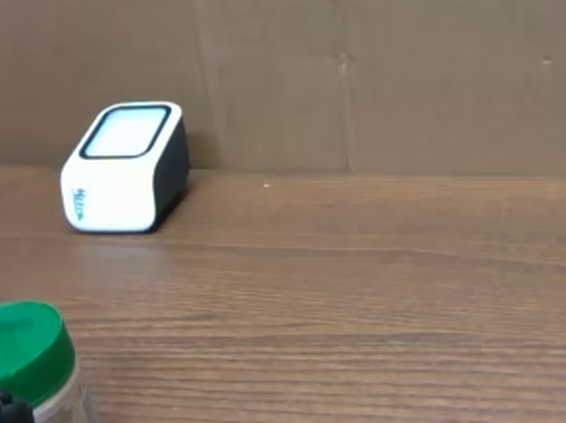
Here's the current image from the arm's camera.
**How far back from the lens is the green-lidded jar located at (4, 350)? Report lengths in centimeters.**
29 centimeters

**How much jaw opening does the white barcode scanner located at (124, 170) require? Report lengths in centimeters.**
11 centimeters

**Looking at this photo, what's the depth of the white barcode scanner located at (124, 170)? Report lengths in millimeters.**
549 millimeters

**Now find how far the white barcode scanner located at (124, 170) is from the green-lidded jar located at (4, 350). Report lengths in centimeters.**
28 centimeters

